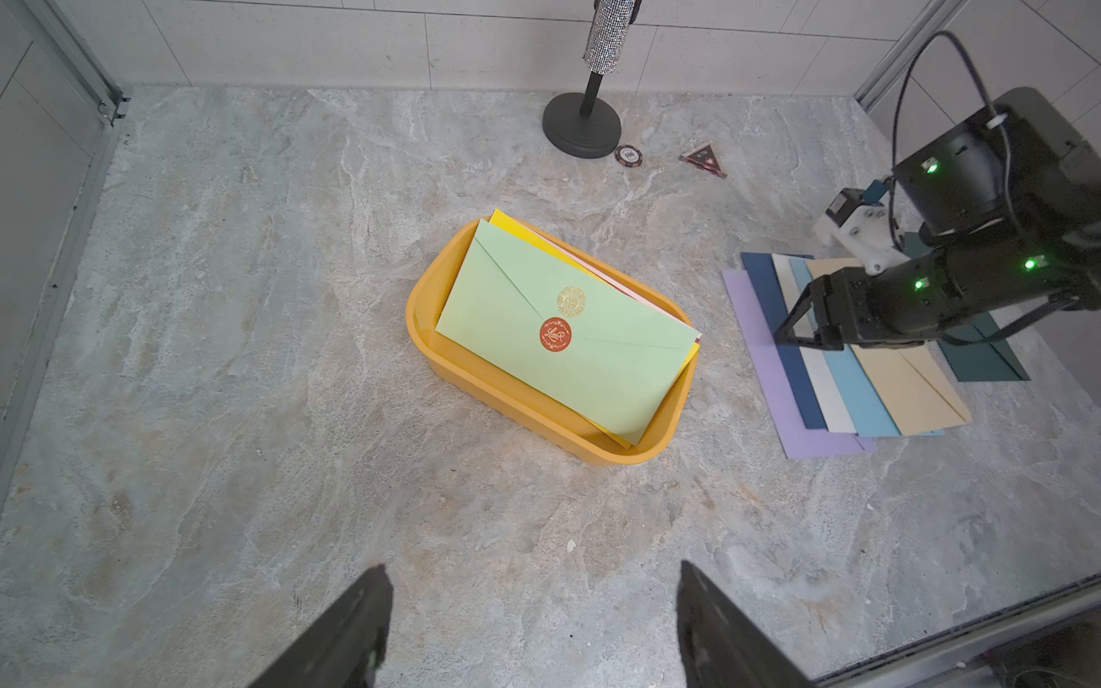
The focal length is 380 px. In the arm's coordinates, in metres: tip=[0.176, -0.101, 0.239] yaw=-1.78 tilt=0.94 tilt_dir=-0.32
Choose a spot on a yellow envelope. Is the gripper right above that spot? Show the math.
Yellow envelope: at (518, 230)
Going straight down, the gripper lands at: (492, 565)
Gap right in the image ~ 0.007 m
Gap up in the image ~ 0.253 m
Image right, in the arm's axes = (cos(yaw), sin(yaw)) = (cos(-1.78), sin(-1.78)) = (-0.208, -0.978)
Image up, in the arm's axes = (-sin(yaw), cos(yaw)) = (0.978, -0.208)
Move = gap right * image right + gap up * image up = 0.007 * (-0.208, -0.978) + 0.253 * (0.978, -0.208) = (0.246, -0.059) m
Goal = tip + move = (0.176, -0.101) + (0.246, -0.059) = (0.422, -0.160) m
Distance to move = sqrt(0.246**2 + (-0.059)**2) = 0.253 m
Lined up (within 0.02 m)? 0.253 >= 0.02, so no
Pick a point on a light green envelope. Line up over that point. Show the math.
Light green envelope: at (566, 339)
Going straight down, the gripper lands at: (492, 565)
Gap right in the image ~ 0.056 m
Gap up in the image ~ 0.169 m
Image right, in the arm's axes = (cos(yaw), sin(yaw)) = (cos(-1.78), sin(-1.78)) = (-0.208, -0.978)
Image up, in the arm's axes = (-sin(yaw), cos(yaw)) = (0.978, -0.208)
Move = gap right * image right + gap up * image up = 0.056 * (-0.208, -0.978) + 0.169 * (0.978, -0.208) = (0.154, -0.090) m
Goal = tip + move = (0.176, -0.101) + (0.154, -0.090) = (0.330, -0.191) m
Distance to move = sqrt(0.154**2 + (-0.090)**2) = 0.178 m
Lined up before the move (within 0.02 m)? 0.178 >= 0.02, so no
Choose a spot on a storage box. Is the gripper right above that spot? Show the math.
Storage box: at (429, 351)
Going straight down, the gripper lands at: (492, 565)
Gap right in the image ~ -0.059 m
Gap up in the image ~ 0.144 m
Image right, in the arm's axes = (cos(yaw), sin(yaw)) = (cos(-1.78), sin(-1.78)) = (-0.208, -0.978)
Image up, in the arm's axes = (-sin(yaw), cos(yaw)) = (0.978, -0.208)
Move = gap right * image right + gap up * image up = -0.059 * (-0.208, -0.978) + 0.144 * (0.978, -0.208) = (0.153, 0.028) m
Goal = tip + move = (0.176, -0.101) + (0.153, 0.028) = (0.329, -0.073) m
Distance to move = sqrt(0.153**2 + 0.028**2) = 0.156 m
Lined up (within 0.02 m)? 0.156 >= 0.02, so no
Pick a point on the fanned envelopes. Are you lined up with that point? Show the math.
Fanned envelopes: at (833, 387)
Going straight down, the gripper lands at: (492, 565)
Gap right in the image ~ 0.356 m
Gap up in the image ~ 0.158 m
Image right, in the arm's axes = (cos(yaw), sin(yaw)) = (cos(-1.78), sin(-1.78)) = (-0.208, -0.978)
Image up, in the arm's axes = (-sin(yaw), cos(yaw)) = (0.978, -0.208)
Move = gap right * image right + gap up * image up = 0.356 * (-0.208, -0.978) + 0.158 * (0.978, -0.208) = (0.080, -0.381) m
Goal = tip + move = (0.176, -0.101) + (0.080, -0.381) = (0.256, -0.482) m
Distance to move = sqrt(0.080**2 + (-0.381)**2) = 0.389 m
Lined up (within 0.02 m)? 0.389 >= 0.02, so no
